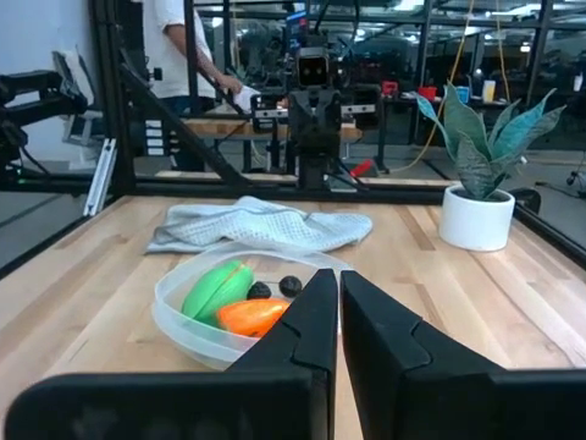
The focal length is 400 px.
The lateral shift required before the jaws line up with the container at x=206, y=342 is 0.089 m to the left.
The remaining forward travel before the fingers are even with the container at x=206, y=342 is 0.159 m.
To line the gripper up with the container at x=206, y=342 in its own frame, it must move 0.142 m down.
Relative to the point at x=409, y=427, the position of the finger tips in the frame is higher.
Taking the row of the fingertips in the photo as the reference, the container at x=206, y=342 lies below it.
